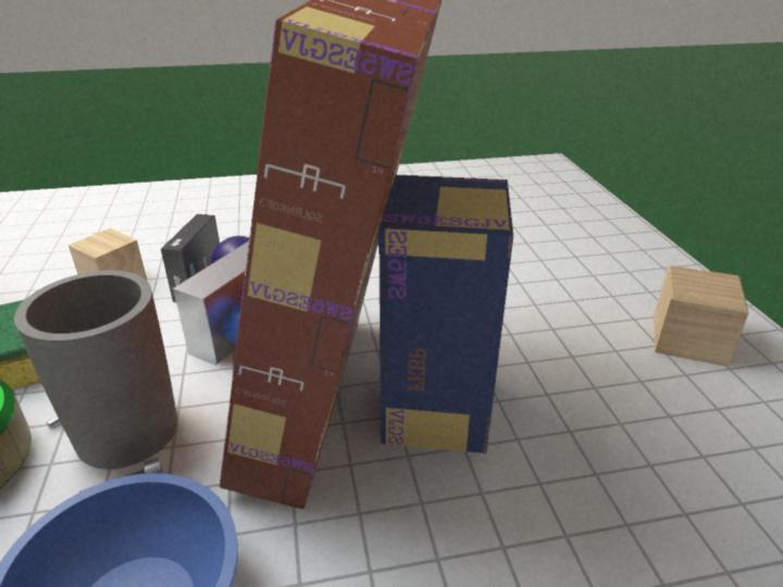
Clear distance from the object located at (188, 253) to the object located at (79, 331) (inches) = 3.9 inches
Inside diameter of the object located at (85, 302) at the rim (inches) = 2.0 inches
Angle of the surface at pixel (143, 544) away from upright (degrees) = 47 deg
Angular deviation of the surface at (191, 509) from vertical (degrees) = 19 deg
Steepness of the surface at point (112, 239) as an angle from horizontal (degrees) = 0 deg
